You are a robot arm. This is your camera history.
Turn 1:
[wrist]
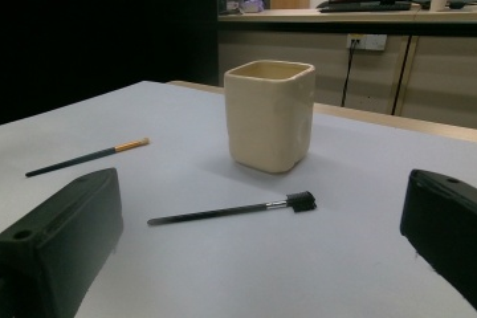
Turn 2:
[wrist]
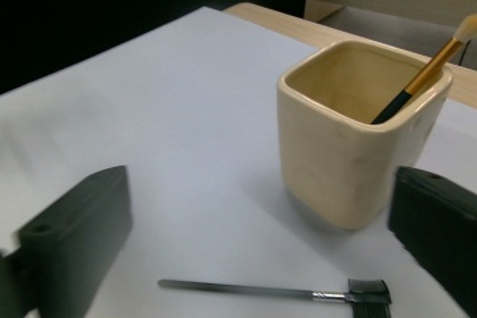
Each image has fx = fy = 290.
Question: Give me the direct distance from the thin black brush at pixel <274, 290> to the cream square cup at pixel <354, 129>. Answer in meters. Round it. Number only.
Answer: 0.13

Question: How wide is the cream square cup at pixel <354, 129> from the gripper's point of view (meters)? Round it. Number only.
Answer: 0.10

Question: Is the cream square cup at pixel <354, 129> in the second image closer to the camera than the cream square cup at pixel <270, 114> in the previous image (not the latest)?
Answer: Yes.

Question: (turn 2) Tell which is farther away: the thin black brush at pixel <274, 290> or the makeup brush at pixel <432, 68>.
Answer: thin black brush

